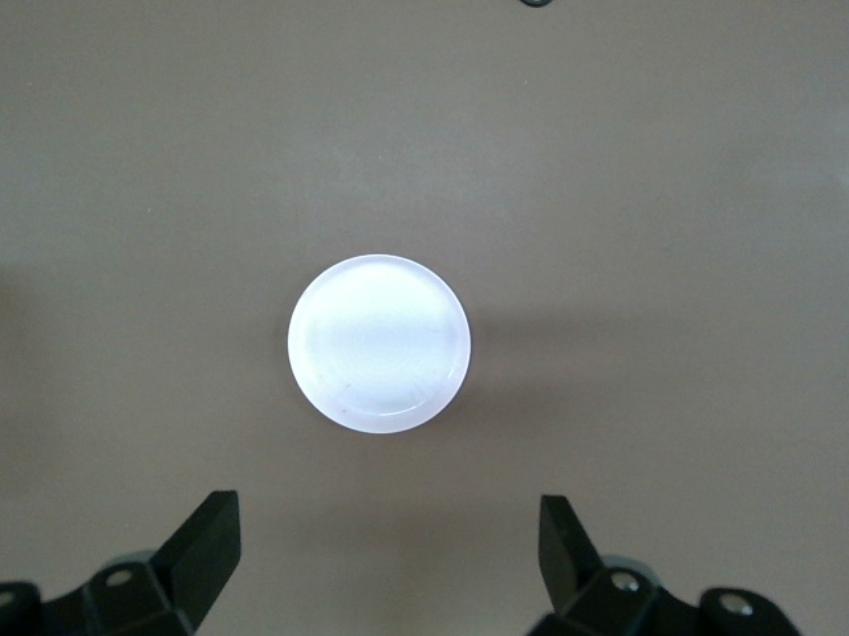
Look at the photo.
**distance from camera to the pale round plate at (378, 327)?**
roughly 21.2 inches

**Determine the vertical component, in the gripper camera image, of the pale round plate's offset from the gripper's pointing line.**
0.3 inches up

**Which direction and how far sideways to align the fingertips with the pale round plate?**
1.4 inches left

